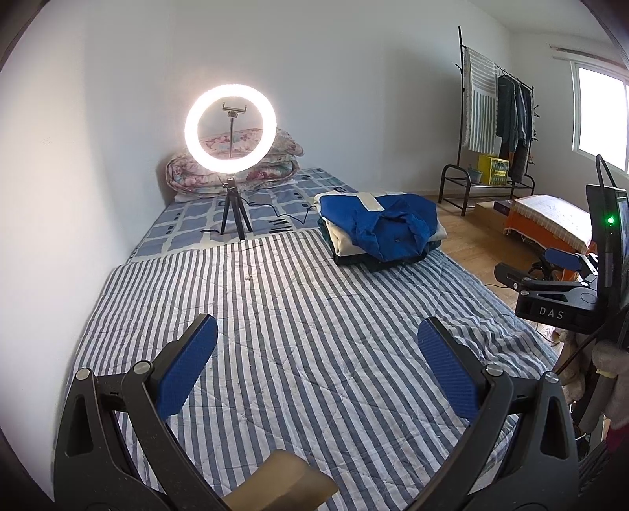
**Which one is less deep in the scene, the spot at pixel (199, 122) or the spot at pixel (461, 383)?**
the spot at pixel (461, 383)

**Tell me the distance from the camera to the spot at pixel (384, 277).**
55.3 cm

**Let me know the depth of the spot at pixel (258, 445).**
24.0 cm

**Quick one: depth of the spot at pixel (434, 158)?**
205.8 cm

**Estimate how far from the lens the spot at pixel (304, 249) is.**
67.7 cm

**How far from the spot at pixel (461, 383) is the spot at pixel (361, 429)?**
27.7 cm

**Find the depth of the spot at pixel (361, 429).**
25.8 cm

